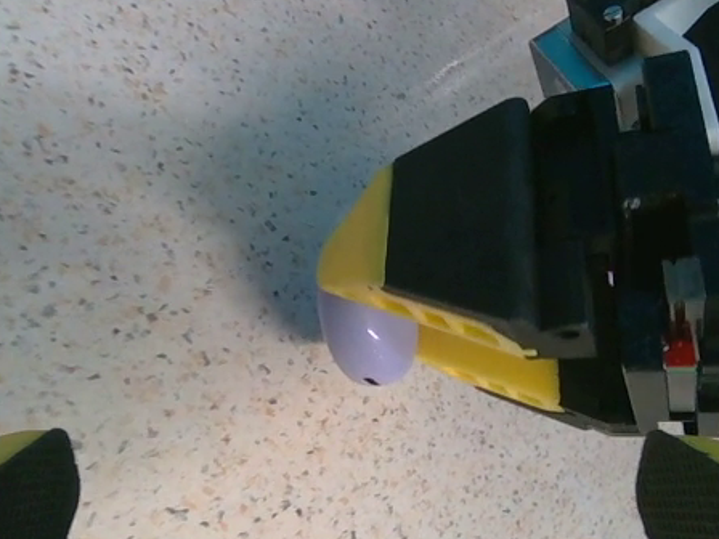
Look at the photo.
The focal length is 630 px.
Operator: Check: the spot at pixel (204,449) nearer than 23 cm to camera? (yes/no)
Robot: yes
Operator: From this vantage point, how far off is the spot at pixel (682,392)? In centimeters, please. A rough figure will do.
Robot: 15 cm
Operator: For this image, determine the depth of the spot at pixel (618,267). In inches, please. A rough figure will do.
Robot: 6 in
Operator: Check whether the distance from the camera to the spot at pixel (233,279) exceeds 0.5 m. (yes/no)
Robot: no
